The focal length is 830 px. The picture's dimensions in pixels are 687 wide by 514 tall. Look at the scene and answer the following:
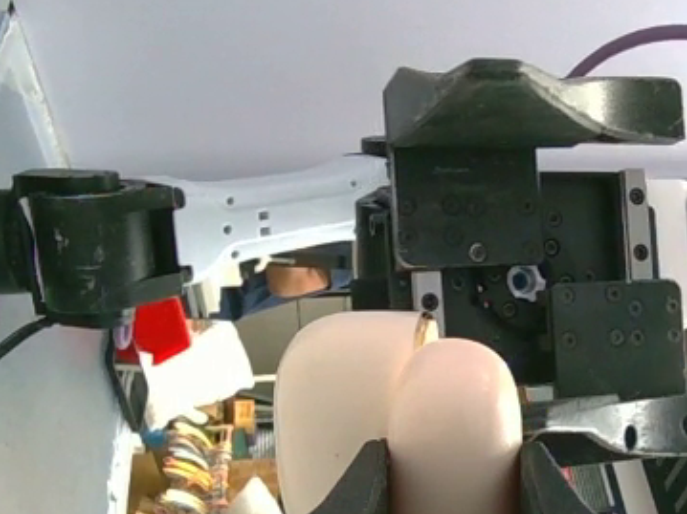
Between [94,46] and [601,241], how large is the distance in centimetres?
61.7

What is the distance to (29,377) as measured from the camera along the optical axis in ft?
2.342

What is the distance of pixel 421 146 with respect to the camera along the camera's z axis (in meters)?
0.263

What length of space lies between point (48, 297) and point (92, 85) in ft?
1.238

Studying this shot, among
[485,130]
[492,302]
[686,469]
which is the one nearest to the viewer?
[485,130]

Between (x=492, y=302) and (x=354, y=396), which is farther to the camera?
(x=492, y=302)

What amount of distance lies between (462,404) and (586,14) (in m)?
0.733

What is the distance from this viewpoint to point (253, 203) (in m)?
0.549

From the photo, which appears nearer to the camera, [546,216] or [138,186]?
[546,216]

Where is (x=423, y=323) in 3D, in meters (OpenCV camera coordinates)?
(0.016, 0.013, 0.159)

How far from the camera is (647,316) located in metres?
0.271

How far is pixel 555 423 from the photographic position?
20.5 centimetres

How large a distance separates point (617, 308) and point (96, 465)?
72.6 cm

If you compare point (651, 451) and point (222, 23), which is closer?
point (651, 451)

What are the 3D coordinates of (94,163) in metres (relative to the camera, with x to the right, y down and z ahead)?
(-0.245, -0.091, 0.888)

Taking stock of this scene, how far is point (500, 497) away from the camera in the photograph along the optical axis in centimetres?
13.2

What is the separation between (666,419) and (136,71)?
66.7 cm

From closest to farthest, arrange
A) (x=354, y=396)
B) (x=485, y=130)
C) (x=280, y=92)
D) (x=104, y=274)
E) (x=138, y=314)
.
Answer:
1. (x=354, y=396)
2. (x=485, y=130)
3. (x=104, y=274)
4. (x=280, y=92)
5. (x=138, y=314)

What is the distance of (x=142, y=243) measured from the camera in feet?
1.634

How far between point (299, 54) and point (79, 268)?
389mm

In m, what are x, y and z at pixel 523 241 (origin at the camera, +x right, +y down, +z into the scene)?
(0.060, -0.005, 0.269)

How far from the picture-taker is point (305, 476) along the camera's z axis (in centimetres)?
16.0

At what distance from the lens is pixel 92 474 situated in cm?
86.3
